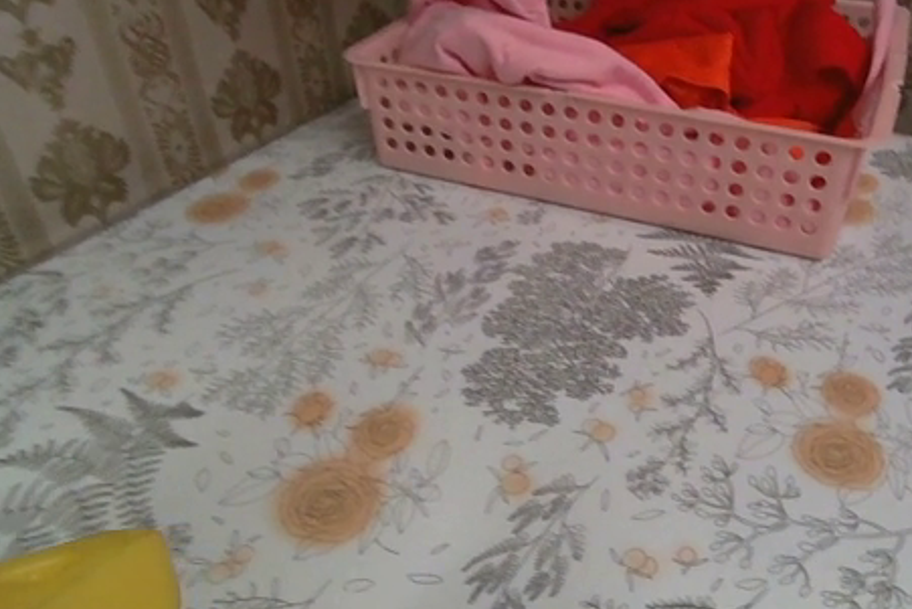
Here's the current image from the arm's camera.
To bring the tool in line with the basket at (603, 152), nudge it right.
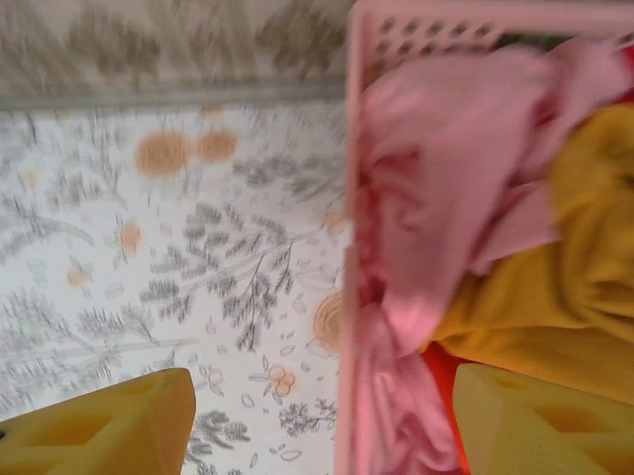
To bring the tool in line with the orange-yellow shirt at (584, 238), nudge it right.
